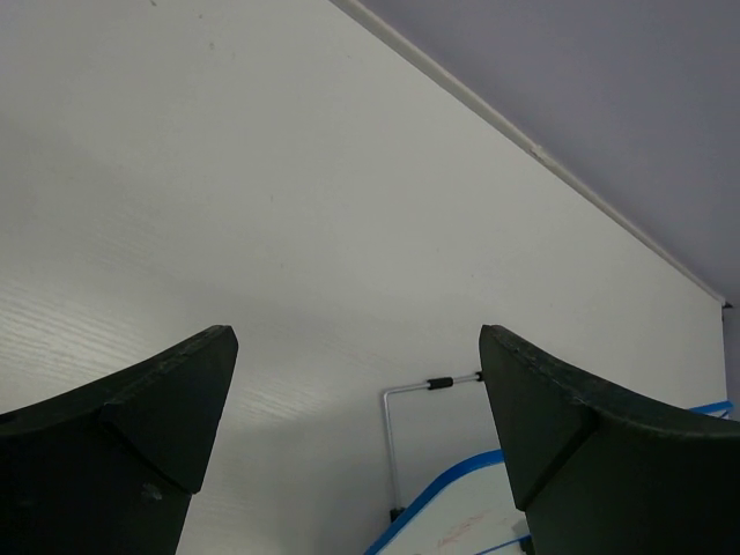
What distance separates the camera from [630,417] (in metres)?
0.07

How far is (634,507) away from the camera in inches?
2.54

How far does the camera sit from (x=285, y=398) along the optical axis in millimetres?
351

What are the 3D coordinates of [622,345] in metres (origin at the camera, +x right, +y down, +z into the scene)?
(0.341, 0.084, 0.615)

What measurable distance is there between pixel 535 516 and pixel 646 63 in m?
0.54

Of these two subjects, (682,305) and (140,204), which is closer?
(140,204)

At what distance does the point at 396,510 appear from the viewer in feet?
1.23

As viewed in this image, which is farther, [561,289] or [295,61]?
[561,289]

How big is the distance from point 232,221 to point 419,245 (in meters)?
0.19

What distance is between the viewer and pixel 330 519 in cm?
34.8

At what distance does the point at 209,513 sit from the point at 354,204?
27.9 centimetres

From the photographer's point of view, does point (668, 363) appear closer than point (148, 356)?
No

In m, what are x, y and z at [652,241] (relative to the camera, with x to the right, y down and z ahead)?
(0.455, -0.070, 0.730)

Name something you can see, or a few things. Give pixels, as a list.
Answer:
- bent wire stand [439, 383]

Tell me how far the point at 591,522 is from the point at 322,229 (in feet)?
1.15

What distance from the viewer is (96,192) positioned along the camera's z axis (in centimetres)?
31.3

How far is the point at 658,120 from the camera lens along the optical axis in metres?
0.54

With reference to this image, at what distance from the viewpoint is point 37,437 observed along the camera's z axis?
63mm
